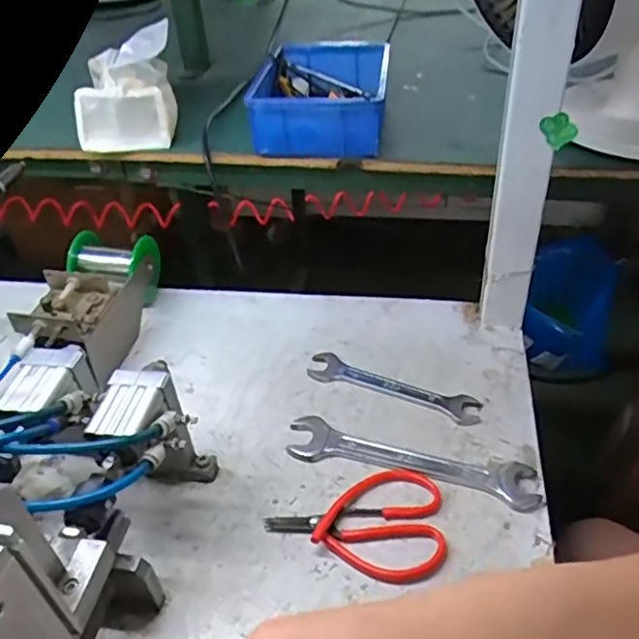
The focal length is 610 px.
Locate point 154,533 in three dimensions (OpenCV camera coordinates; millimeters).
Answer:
(-125, 162, 461)

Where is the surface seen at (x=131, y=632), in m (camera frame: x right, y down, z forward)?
(-0.125, 0.208, 0.405)

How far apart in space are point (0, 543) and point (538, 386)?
1.235m

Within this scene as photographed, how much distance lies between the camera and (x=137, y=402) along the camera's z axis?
1.385ft

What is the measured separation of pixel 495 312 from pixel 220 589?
0.363 m

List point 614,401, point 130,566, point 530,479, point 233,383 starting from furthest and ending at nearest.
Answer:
point 614,401, point 233,383, point 530,479, point 130,566

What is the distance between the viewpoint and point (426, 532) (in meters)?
0.440

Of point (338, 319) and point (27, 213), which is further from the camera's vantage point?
point (27, 213)

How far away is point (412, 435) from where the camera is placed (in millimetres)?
508

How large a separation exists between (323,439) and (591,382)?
0.917 m

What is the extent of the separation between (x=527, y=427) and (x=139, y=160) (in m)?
0.498

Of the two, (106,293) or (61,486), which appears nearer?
(61,486)

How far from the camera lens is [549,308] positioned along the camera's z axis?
3.271 ft

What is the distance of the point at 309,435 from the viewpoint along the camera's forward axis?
0.516m

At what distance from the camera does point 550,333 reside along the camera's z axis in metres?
0.839

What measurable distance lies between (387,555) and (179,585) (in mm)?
148

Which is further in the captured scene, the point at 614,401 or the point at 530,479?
the point at 614,401

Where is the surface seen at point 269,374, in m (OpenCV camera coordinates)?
(-0.048, 0.053, 0.592)

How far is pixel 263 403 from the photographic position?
0.560 meters

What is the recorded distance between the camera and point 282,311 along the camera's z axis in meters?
0.667

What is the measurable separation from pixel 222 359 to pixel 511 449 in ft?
0.941

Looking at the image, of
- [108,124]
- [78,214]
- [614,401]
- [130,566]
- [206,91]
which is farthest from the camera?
[78,214]

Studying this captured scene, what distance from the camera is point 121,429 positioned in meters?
0.404
